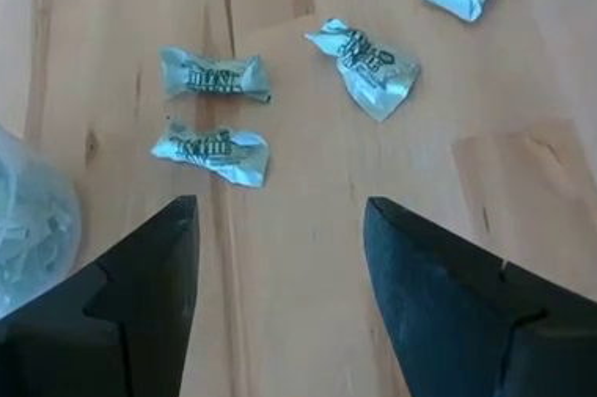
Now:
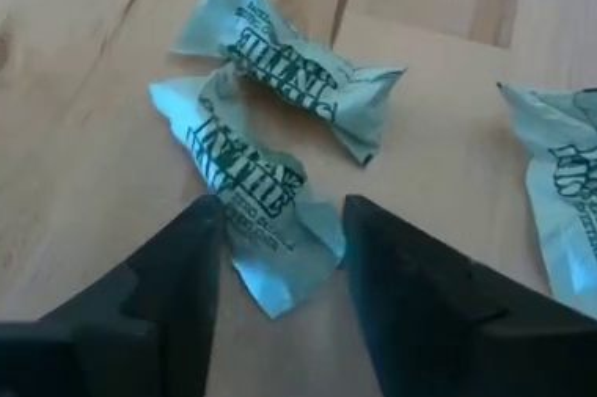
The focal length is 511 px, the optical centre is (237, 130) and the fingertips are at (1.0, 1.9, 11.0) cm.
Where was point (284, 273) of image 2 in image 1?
[251, 168]
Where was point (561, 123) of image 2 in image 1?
[332, 38]
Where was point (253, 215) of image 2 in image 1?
[221, 159]
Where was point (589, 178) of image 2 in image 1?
[354, 55]
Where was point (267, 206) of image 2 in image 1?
[224, 151]
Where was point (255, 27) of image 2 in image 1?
[192, 69]
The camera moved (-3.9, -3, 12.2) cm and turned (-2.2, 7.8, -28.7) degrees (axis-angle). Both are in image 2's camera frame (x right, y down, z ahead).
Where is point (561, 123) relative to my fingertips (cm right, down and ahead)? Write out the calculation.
Match in image 1: (332, 38)
Lens distortion: small
Corrected for the turn = (332, 38) rotated by (2.2, -7.8, 28.7) degrees = (301, 60)
Parallax in x = 301 − 561 = -260 px
Pixels from centre = 301 − 237 = 64 px
Depth = (focal length × move right − pixels from centre × move ahead) / parallax = (511 × (-3.9) − 64 × 12.2) / (-260) = (-1992.9 − 780.8) / (-260) = -2773.7 / (-260) = 10.7 cm
Right of the camera = (x − centre x) × depth / focal length = (561 − 237) × 10.7 / 511 = 6.8 cm
Down from the camera = (y − centre y) × depth / focal length = (123 − 130) × 10.7 / 511 = -0.1 cm
From the fingertips = (right, down, depth) − fingertips = (6.8, -0.1, 10.7) − (1.0, 1.9, 11.0) = (5.8, -2.0, -0.3) cm
Would closing now pinch that exact spot? no
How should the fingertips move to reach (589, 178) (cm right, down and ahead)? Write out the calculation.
Match in image 1: (354, 55)
Lens distortion: small
Corrected for the turn = (354, 55) rotated by (2.2, -7.8, 28.7) degrees = (311, 85)
Parallax in x = 311 − 589 = -278 px
Pixels from centre = 311 − 237 = 74 px
Depth = (focal length × move right − pixels from centre × move ahead) / parallax = (511 × (-3.9) − 74 × 12.2) / (-278) = (-1992.9 − 902.8) / (-278) = -2895.7 / (-278) = 10.4 cm
Right of the camera = (x − centre x) × depth / focal length = (589 − 237) × 10.4 / 511 = 7.2 cm
Down from the camera = (y − centre y) × depth / focal length = (178 − 130) × 10.4 / 511 = 1.0 cm
From the fingertips = (right, down, depth) − fingertips = (7.2, 1.0, 10.4) − (1.0, 1.9, 11.0) = (6.2, -0.9, -0.6) cm
Would closing now pinch that exact spot? no
